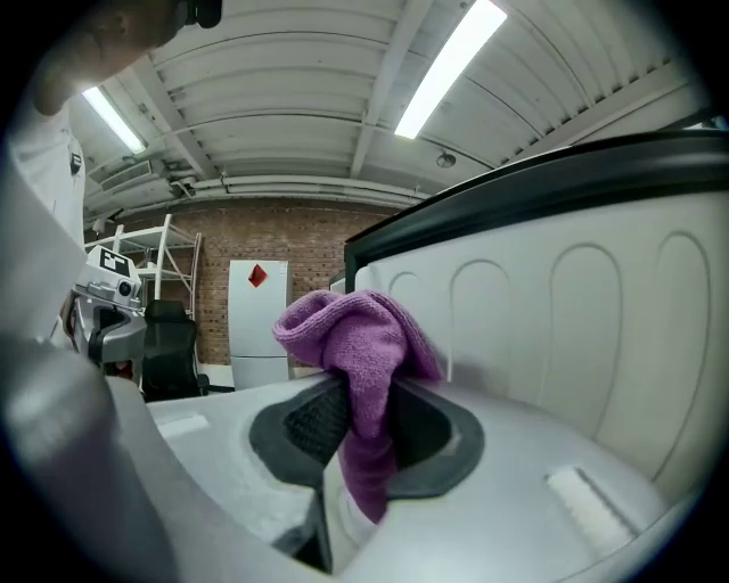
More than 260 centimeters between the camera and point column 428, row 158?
No

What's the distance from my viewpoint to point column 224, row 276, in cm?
164.2 centimeters

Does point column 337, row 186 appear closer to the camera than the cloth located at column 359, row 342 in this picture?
No

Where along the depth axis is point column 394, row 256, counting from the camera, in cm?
14.5 centimeters

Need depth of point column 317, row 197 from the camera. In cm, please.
191.2 centimeters

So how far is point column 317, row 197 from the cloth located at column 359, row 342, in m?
2.249 meters

